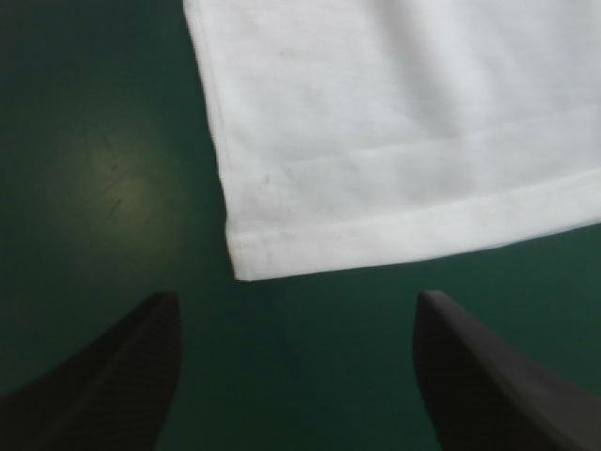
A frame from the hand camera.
[request] Relative to where the hand is now, is the white cloth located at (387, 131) left or right?
[reply] To line up with the white cloth, the gripper must shift right.
[request] Seen from my wrist camera, is the white cloth above or below my line, and how far?
[reply] Seen from the wrist camera, the white cloth sits off the gripper axis vertically, at 0.033 m up.
[request] From the fingertips, how far forward (along the gripper axis) is the white cloth?
[reply] The approach depth from the fingertips to the white cloth is about 0.081 m.
